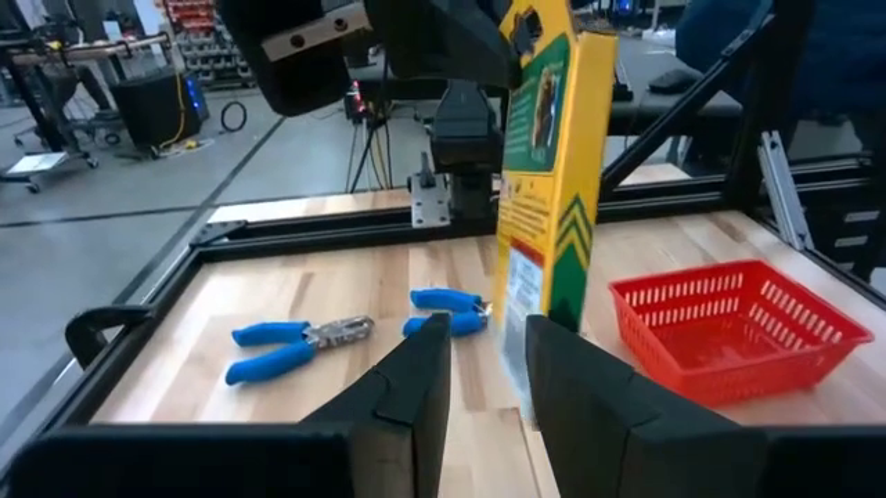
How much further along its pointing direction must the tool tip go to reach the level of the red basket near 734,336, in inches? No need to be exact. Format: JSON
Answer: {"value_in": 10}
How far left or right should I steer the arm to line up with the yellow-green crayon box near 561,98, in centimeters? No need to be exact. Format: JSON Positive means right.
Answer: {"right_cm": 2}
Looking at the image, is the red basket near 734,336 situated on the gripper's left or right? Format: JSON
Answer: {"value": "right"}
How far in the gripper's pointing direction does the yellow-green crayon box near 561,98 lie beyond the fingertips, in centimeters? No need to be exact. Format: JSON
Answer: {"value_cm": 2}
